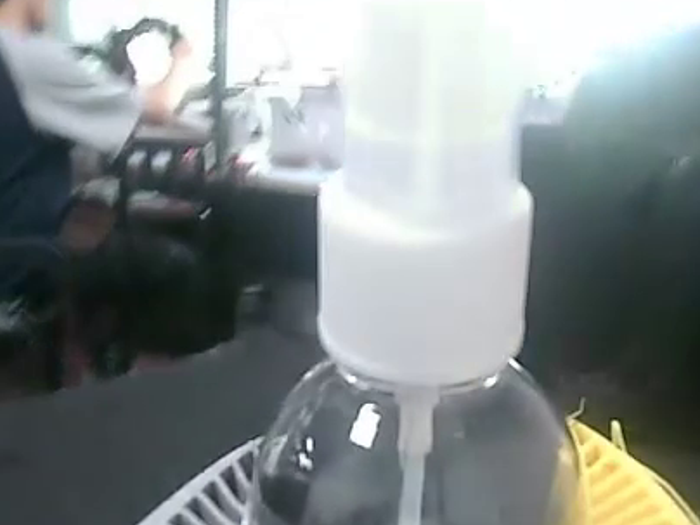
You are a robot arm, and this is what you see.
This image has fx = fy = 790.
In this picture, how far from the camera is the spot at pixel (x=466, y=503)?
I'd say 9.0 centimetres.

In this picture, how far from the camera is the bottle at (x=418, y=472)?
I'd say 9.0 centimetres.

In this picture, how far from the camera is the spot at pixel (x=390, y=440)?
I'd say 9.2 centimetres.

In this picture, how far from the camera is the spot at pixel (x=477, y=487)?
I'd say 9.1 centimetres.

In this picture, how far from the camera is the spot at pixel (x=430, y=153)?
I'd say 8.1 centimetres.

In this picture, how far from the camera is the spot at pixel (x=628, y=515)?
I'd say 9.9 centimetres.

